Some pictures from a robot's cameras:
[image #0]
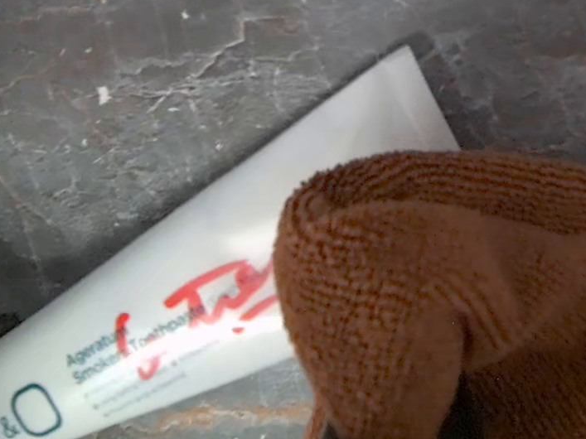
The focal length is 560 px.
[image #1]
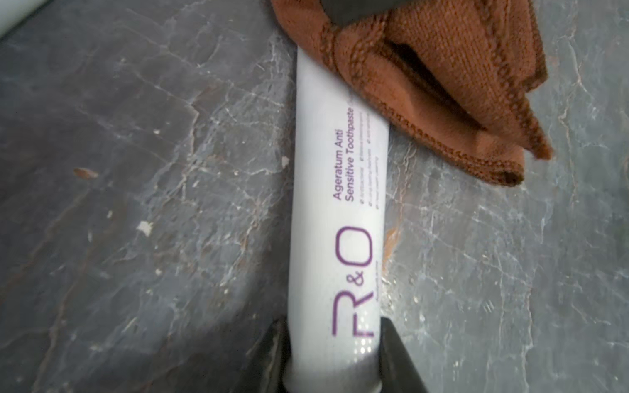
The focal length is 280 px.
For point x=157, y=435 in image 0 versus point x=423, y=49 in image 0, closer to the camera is point x=423, y=49 in image 0.
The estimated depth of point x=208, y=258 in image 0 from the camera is 13.7 centimetres.
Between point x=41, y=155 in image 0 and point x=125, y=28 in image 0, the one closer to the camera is point x=125, y=28 in image 0.
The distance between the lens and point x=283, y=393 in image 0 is 16.2 centimetres.
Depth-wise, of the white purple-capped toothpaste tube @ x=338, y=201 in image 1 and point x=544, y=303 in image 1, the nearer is the white purple-capped toothpaste tube @ x=338, y=201 in image 1.
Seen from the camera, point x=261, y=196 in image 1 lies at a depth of 10.9 centimetres.
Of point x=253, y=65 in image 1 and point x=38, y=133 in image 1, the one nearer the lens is point x=38, y=133 in image 1.
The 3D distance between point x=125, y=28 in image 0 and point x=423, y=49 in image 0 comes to 7.5 centimetres.
